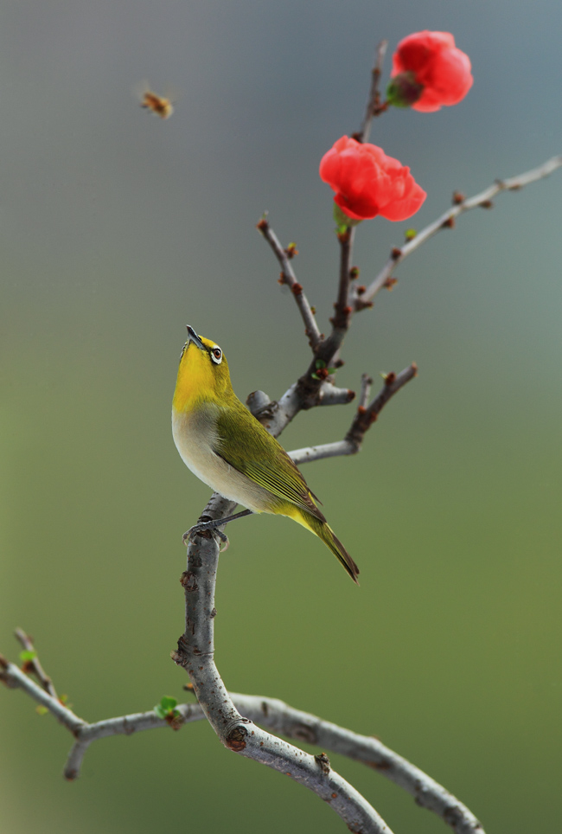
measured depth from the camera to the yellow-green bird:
33 cm
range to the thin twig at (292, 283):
36 cm
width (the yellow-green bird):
4 cm
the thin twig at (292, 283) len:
5 cm
